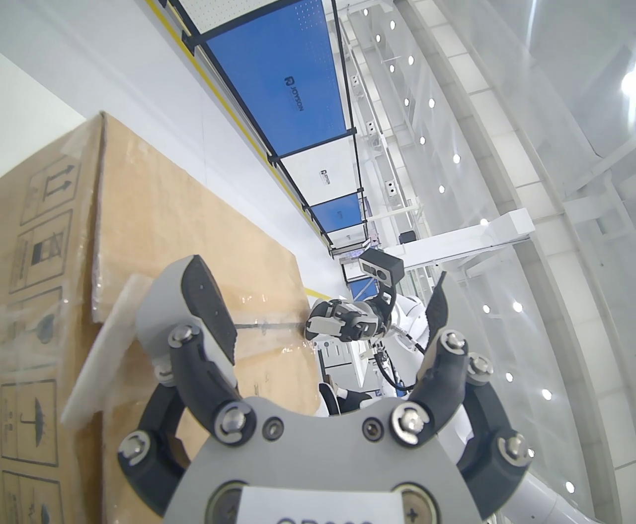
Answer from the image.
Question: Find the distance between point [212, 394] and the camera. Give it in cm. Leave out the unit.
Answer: 6.7

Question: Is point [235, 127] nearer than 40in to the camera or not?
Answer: Nope

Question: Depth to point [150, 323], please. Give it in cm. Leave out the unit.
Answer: 7.7

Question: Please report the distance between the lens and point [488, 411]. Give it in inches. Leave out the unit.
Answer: 2.8

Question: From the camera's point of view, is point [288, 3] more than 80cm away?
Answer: Yep

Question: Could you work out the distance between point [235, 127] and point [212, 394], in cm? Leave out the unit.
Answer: 277.4

